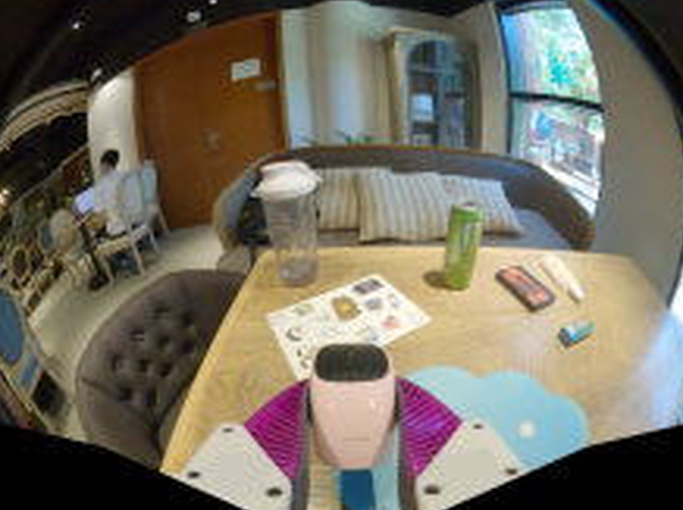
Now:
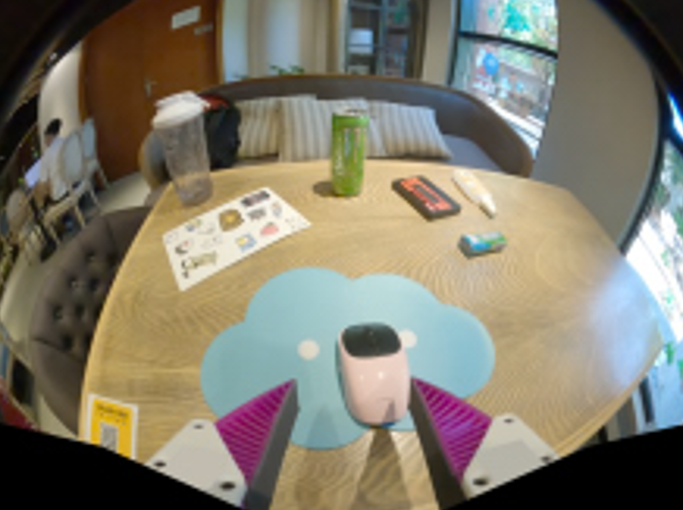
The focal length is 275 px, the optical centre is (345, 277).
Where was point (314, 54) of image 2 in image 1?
[378, 120]
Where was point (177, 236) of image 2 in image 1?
[284, 318]
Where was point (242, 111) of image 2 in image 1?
hidden
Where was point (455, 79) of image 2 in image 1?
[513, 146]
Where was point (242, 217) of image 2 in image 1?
[358, 307]
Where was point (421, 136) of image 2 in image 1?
[494, 211]
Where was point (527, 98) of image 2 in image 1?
[581, 159]
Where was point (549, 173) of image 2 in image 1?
[608, 239]
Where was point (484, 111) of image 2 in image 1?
[547, 180]
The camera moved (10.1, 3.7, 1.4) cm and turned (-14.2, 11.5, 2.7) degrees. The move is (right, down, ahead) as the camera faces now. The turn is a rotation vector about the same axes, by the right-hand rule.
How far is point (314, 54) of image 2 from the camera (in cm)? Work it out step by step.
In image 1: (378, 120)
Lens distortion: too large to triangulate
Depth by eye ≈ 209.1 cm
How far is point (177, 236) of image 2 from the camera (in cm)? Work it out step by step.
In image 1: (284, 318)
Lens distortion: too large to triangulate
Depth by eye ≈ 39.3 cm
